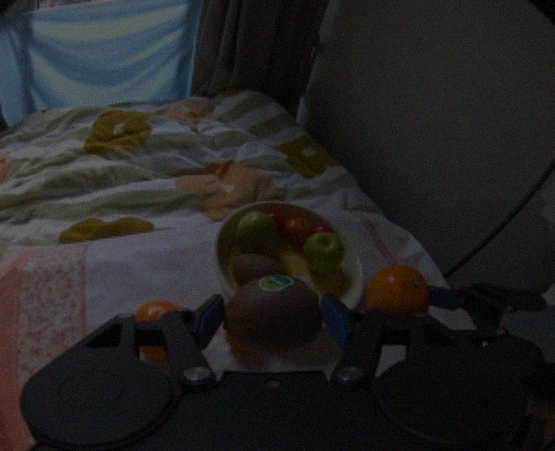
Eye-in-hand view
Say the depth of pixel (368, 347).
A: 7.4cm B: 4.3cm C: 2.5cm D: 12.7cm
A
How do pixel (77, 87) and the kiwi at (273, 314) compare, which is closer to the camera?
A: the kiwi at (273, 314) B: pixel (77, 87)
A
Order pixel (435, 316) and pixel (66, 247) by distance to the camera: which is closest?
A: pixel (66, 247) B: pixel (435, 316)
A
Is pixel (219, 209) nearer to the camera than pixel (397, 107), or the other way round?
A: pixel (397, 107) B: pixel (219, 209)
B
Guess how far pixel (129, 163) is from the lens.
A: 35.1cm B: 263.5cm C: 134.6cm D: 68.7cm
D
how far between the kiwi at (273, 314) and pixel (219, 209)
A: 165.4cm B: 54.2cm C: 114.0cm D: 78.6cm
B
